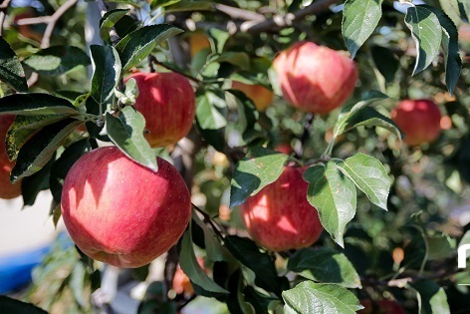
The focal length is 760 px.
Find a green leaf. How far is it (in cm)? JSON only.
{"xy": [449, 48], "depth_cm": 58.9}
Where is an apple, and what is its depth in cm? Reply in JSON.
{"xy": [123, 207], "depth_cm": 53.5}
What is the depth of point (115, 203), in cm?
53.5
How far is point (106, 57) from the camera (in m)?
0.540
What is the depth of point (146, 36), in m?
0.541
